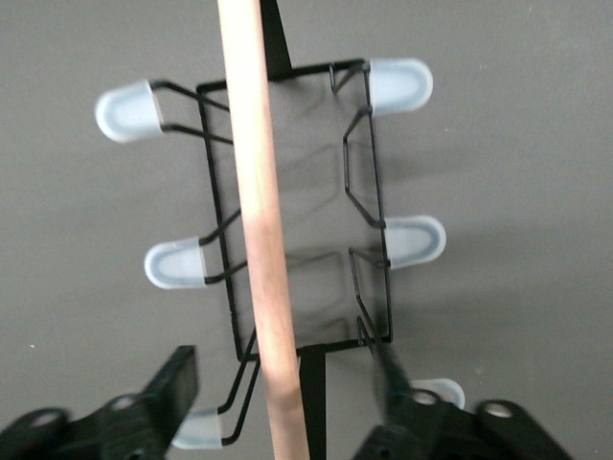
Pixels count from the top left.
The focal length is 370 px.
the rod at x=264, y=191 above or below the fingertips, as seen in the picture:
Above.
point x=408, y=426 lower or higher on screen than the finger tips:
Lower.
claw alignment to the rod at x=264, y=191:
Left by 0.2 inches; up by 3.1 inches.
